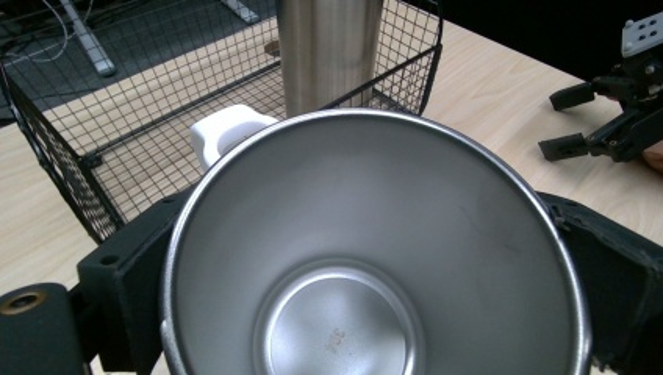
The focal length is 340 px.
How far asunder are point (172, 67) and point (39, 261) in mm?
293

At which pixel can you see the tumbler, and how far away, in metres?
(329, 52), 0.270 metres

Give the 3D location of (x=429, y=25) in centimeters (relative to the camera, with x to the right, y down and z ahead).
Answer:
(15.8, -26.3, 54.8)

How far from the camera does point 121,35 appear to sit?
167.9cm

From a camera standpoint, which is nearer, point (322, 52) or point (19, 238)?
point (322, 52)

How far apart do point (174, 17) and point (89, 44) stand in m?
0.440

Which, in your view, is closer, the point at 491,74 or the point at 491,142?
the point at 491,142

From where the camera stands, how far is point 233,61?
1.575ft

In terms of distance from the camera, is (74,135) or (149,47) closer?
(74,135)

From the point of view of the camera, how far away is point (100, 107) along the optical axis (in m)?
0.417

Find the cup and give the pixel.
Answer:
[368, 252]

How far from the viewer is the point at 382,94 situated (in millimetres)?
419

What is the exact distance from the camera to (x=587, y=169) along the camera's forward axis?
359 mm

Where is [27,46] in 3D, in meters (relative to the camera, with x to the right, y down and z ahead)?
(-1.429, -0.666, 1.585)

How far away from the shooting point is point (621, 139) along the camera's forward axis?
303mm

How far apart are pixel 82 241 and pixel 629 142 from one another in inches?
19.69

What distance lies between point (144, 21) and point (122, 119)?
1.726 m

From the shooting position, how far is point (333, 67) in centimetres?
28.1

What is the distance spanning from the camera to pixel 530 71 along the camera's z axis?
47.0cm
